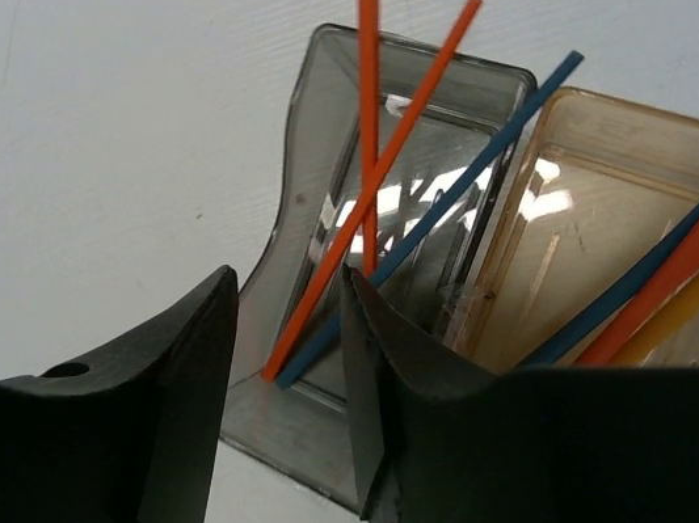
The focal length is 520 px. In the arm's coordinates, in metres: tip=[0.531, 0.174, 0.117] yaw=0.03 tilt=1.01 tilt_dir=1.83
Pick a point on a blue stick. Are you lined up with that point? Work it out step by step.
Blue stick: at (302, 359)
Spot straight below the gripper: (370, 274)
Error right in the image ≈ -0.029 m
Error up in the image ≈ -0.039 m
Image right, in the arm's axes = (cos(yaw), sin(yaw)) = (cos(0.03), sin(0.03)) = (1.000, 0.030)
Image up, in the arm's axes = (-sin(yaw), cos(yaw)) = (-0.030, 1.000)
Move = error right · image right + error up · image up = -0.029 · (1.000, 0.030) + (-0.039) · (-0.030, 1.000) = (-0.028, -0.040) m
New position = tip + move = (0.531, 0.174) + (-0.028, -0.040) = (0.503, 0.134) m
Distance to move = √((-0.028)² + (-0.040)²) = 0.049 m
Lined up (within 0.02 m)? 0.049 ≥ 0.02, so no
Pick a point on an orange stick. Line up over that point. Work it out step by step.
Orange stick: at (371, 185)
Spot straight below the gripper: (370, 274)
Error right in the image ≈ 0.013 m
Error up in the image ≈ 0.034 m
Image right, in the arm's axes = (cos(yaw), sin(yaw)) = (cos(0.03), sin(0.03)) = (1.000, 0.030)
Image up, in the arm's axes = (-sin(yaw), cos(yaw)) = (-0.030, 1.000)
Move = error right · image right + error up · image up = 0.013 · (1.000, 0.030) + 0.034 · (-0.030, 1.000) = (0.012, 0.034) m
New position = tip + move = (0.531, 0.174) + (0.012, 0.034) = (0.543, 0.208) m
Distance to move = √(0.012² + 0.034²) = 0.036 m
Lined up before moving (within 0.02 m)? 0.036 ≥ 0.02, so no
